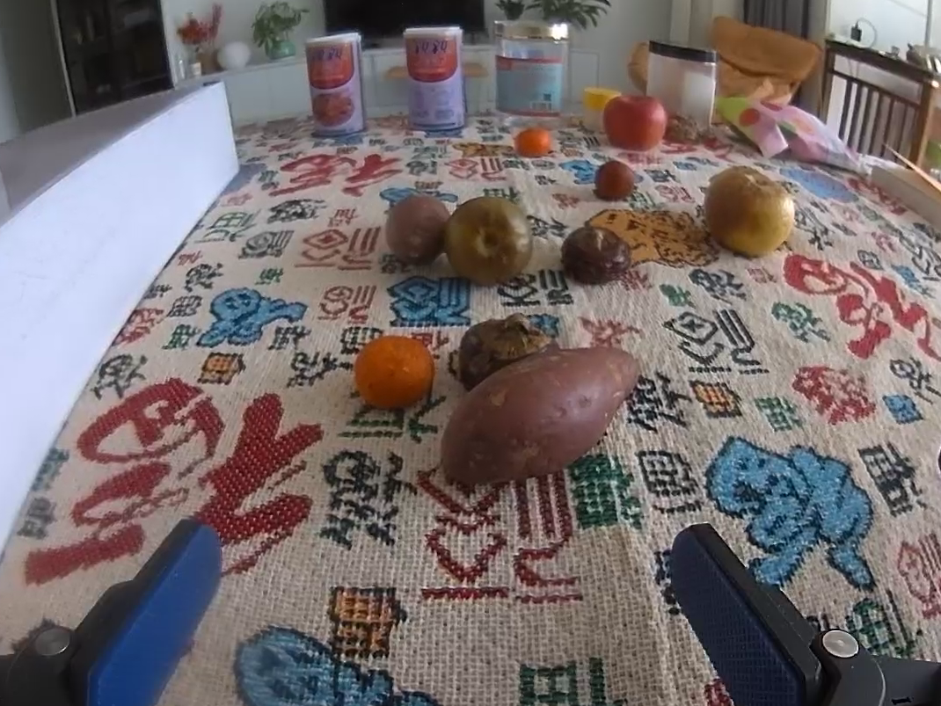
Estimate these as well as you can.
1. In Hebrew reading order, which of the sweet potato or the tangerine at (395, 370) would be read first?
The sweet potato.
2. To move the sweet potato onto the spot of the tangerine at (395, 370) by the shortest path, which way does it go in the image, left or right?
Left.
